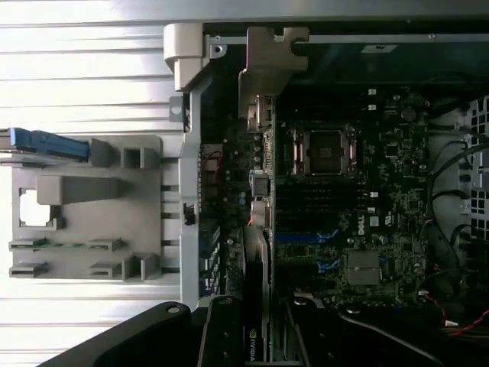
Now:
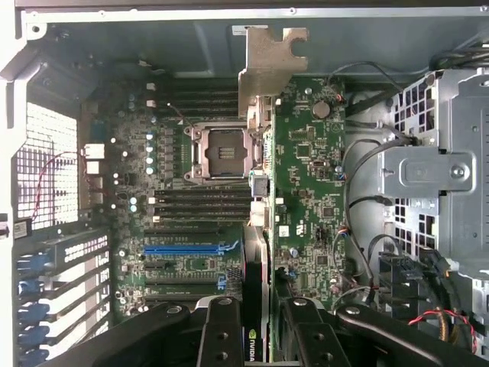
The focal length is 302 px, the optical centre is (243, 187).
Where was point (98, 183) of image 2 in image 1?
[212, 179]
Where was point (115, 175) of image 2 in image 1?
[227, 172]
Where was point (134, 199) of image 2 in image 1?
[243, 193]
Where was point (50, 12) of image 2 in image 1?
[229, 36]
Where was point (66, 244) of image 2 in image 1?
[212, 231]
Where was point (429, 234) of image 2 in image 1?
out of view
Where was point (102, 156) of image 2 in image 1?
[220, 155]
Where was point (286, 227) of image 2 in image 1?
[376, 218]
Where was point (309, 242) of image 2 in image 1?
[396, 231]
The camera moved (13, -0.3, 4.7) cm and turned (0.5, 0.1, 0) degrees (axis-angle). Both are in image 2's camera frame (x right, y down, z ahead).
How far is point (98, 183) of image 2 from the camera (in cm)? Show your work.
Same point in image 1: (212, 179)
Lens distortion: small
Corrected for the turn = (212, 179) rotated by (-0.5, -0.1, 0) degrees = (211, 182)
Parallax in x = 211 − 98 = 113 px
Pixels from centre = 211 − 243 = -32 px
Depth = (focal length × move right − pixels from centre × move ahead) ÷ parallax = (302 × 13 − (-32) × 4.7) ÷ 113 = (3926 − (-150.4)) ÷ 113 = 4076.4 ÷ 113 = 36.1 cm
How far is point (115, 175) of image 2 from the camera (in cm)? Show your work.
Same point in image 1: (227, 172)
Lens distortion: small
Corrected for the turn = (227, 172) rotated by (-0.5, -0.1, 0) degrees = (226, 175)
Parallax in x = 226 − 115 = 111 px
Pixels from centre = 226 − 243 = -17 px
Depth = (focal length × move right − pixels from centre × move ahead) ÷ parallax = (302 × 13 − (-17) × 4.7) ÷ 111 = (3926 − (-79.9)) ÷ 111 = 4005.9 ÷ 111 = 36.1 cm
